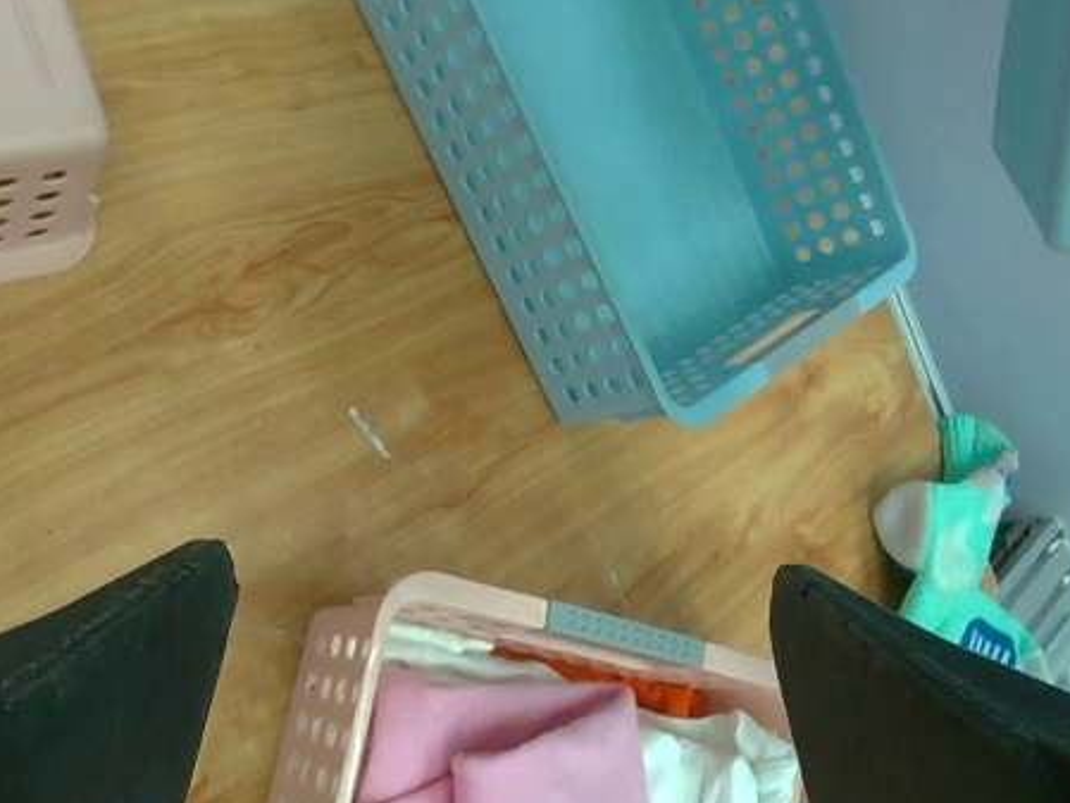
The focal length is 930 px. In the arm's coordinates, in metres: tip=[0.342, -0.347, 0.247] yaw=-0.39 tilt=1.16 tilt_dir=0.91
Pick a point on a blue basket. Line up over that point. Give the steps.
Blue basket: at (611, 55)
Spot straight below the gripper: (167, 610)
Gap right in the image ≈ 0.195 m
Gap up in the image ≈ 0.301 m
Image right, in the arm's axes = (cos(yaw), sin(yaw)) = (cos(-0.39), sin(-0.39)) = (0.925, -0.380)
Image up, in the arm's axes = (-sin(yaw), cos(yaw)) = (0.380, 0.925)
Move = gap right × image right + gap up × image up = 0.195 × (0.925, -0.380) + 0.301 × (0.380, 0.925) = (0.295, 0.204) m
Goal = tip + move = (0.342, -0.347) + (0.295, 0.204) = (0.637, -0.143) m
Length of the move = √(0.295² + 0.204²) = 0.359 m
Lined up already (within 0.02 m)? 0.359 ≥ 0.02, so no
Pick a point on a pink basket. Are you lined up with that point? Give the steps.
Pink basket: at (320, 766)
Spot straight below the gripper: (167, 610)
Gap right in the image ≈ 0.045 m
Gap up in the image ≈ -0.051 m
Image right, in the arm's axes = (cos(yaw), sin(yaw)) = (cos(-0.39), sin(-0.39)) = (0.925, -0.380)
Image up, in the arm's axes = (-sin(yaw), cos(yaw)) = (0.380, 0.925)
Move = gap right × image right + gap up × image up = 0.045 × (0.925, -0.380) + (-0.051) × (0.380, 0.925) = (0.022, -0.064) m
Goal = tip + move = (0.342, -0.347) + (0.022, -0.064) = (0.364, -0.411) m
Length of the move = √(0.022² + (-0.064)²) = 0.068 m
Lined up (within 0.02 m)? 0.068 ≥ 0.02, so no
